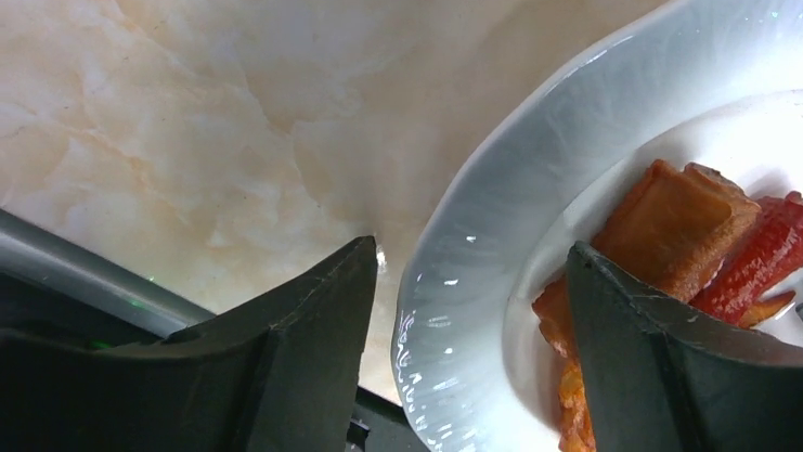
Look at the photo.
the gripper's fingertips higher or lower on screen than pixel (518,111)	Lower
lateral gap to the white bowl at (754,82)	Right 3 inches
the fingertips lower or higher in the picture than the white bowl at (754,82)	Lower
